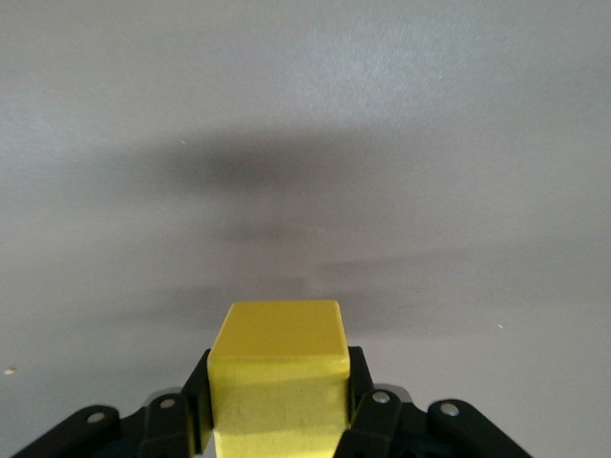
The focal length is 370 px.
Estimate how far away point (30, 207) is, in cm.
21.1
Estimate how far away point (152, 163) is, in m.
0.20
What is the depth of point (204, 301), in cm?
22.4
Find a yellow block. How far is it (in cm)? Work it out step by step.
Position in the image: (279, 360)
Edge pixels: (209, 379), (347, 379)
Size in pixels = 347 - 209 = 138 px
Physical size: about 4.8 cm
Distance = focal length * physical size / size in pixels = 370 * 4.8 / 138 = 12.9 cm
